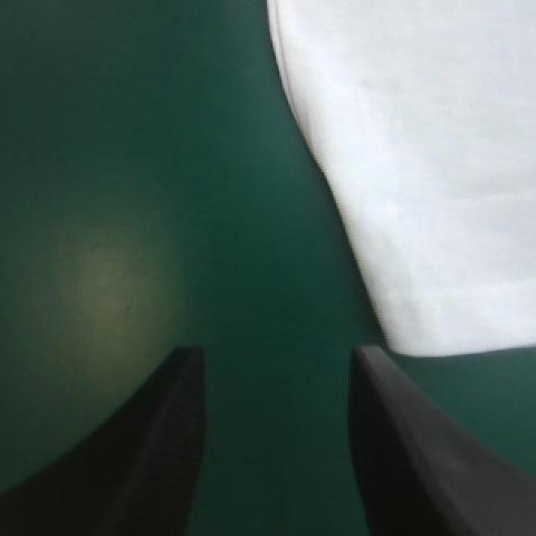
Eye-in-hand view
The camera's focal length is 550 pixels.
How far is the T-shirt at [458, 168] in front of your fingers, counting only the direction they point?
8 centimeters

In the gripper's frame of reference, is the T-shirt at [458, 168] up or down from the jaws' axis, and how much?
Up by 3 centimeters

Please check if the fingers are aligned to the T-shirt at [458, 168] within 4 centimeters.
No

